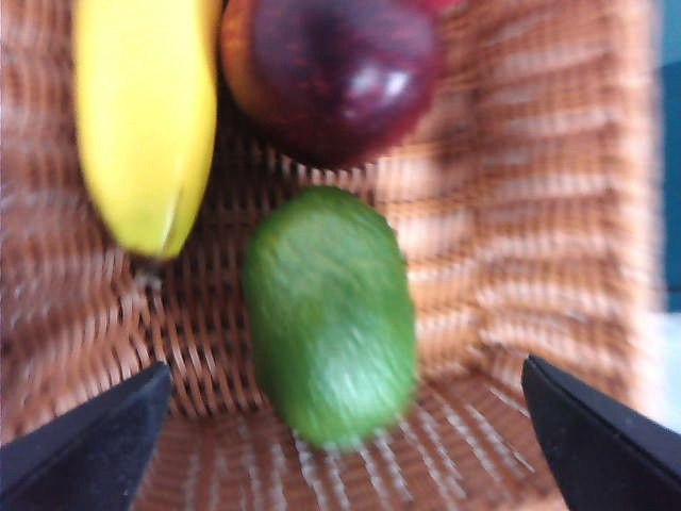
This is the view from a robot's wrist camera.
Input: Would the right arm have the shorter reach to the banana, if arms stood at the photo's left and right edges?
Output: no
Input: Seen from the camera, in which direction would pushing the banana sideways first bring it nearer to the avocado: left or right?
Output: right
